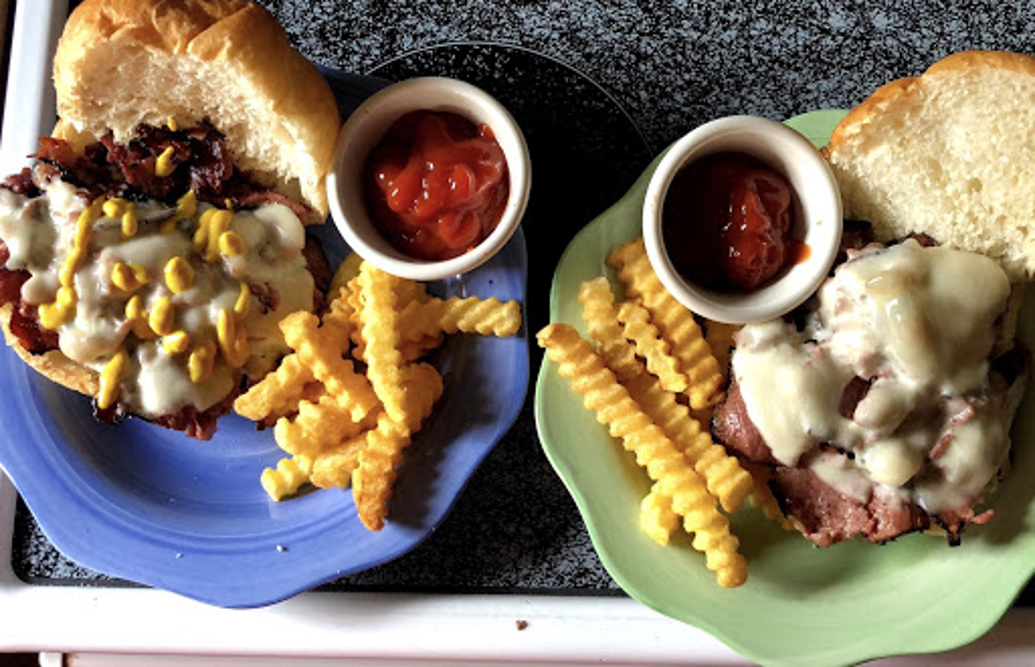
- Which one's nearer, the point at (633, 134) or the melted provolone cheese at (902, 370)? Tell me briefly.
- Going with the melted provolone cheese at (902, 370).
- Distance of the white ramekin at (374, 132) from the lens? Tell me briefly.
- It's roughly 0.501 m from the lens.
- is the camera less than 0.7 m away from the point at (710, 346)
- Yes.
- I need to know if the point at (79, 49) is closer than 1 m to the camera.
- Yes.
- Need depth of the point at (316, 562) from the camera. Tell me briefly.
- Roughly 0.508 m.
